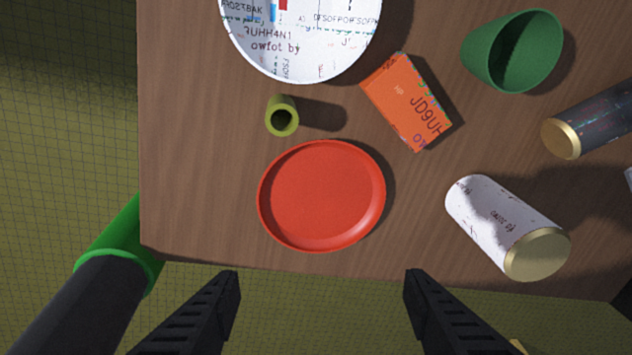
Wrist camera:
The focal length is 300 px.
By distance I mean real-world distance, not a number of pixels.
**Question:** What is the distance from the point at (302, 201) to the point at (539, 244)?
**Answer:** 9.4 in

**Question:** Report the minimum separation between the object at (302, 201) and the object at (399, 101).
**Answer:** 1.5 in

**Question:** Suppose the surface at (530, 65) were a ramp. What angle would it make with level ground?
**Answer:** 81 degrees

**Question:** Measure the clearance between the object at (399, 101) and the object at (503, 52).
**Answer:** 1.6 in

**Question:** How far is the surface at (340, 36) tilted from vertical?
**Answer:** 46 degrees

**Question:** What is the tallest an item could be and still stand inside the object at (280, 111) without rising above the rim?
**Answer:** 2.0 in

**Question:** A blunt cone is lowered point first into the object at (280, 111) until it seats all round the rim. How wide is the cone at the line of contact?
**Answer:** 0.8 in

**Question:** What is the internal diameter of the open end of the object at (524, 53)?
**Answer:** 2.5 in

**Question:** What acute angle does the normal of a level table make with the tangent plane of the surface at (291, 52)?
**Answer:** 47 degrees

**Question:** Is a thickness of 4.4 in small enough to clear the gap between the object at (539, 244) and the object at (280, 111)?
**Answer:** yep

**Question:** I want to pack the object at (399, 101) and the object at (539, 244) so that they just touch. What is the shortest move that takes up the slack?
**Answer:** 3.3 in

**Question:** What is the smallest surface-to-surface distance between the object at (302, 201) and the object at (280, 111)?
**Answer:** 1.0 in

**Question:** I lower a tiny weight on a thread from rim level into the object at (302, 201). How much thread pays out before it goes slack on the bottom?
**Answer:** 0.5 in

